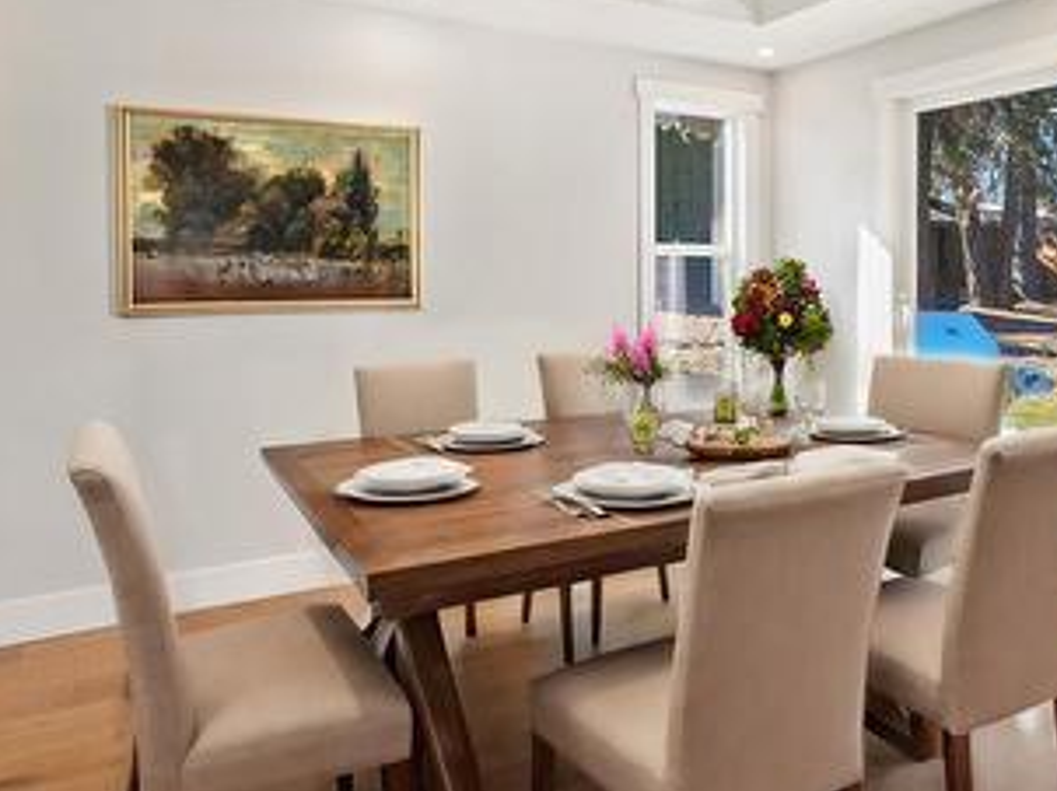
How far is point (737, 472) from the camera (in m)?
2.189
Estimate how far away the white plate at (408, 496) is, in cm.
196.4
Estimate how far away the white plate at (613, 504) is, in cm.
190.2
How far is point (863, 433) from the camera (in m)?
2.604
